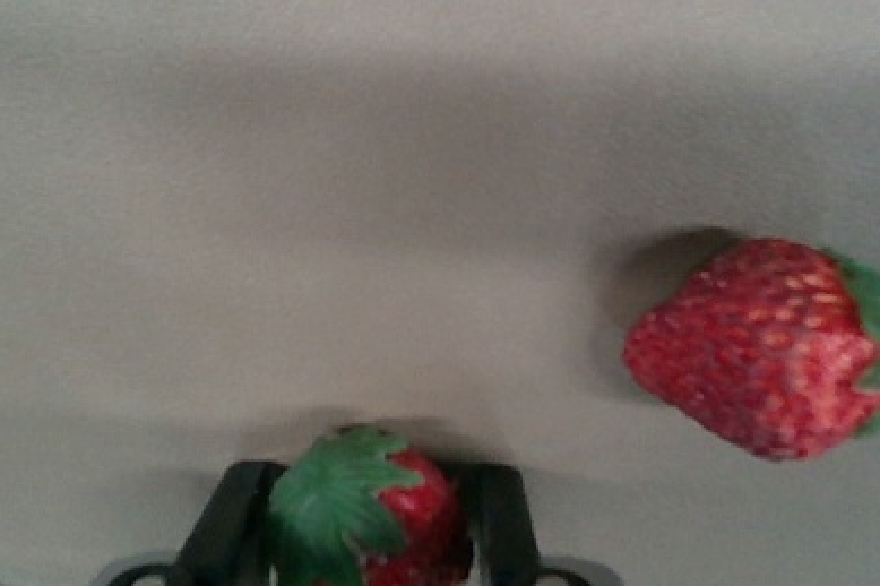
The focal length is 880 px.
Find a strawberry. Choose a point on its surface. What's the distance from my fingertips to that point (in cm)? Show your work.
Where the fingertips would meet: pixel (380, 516), depth: about 16.4 cm
Strawberry: pixel (777, 351), depth: about 11.9 cm
Forward = object depth - fingertip depth = 11.9 - 16.4 = -4.5 cm
Right of the fingertips: about 5.7 cm
Down from the fingertips: about -3.9 cm
Total distance = sqrt(forward^2 + right^2 + down^2) = sqrt((-4.5)^2 + 5.7^2 + (-3.9)^2) = 8.2 cm
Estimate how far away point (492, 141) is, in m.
0.137
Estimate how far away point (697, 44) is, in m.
0.133
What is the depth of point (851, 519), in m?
0.157
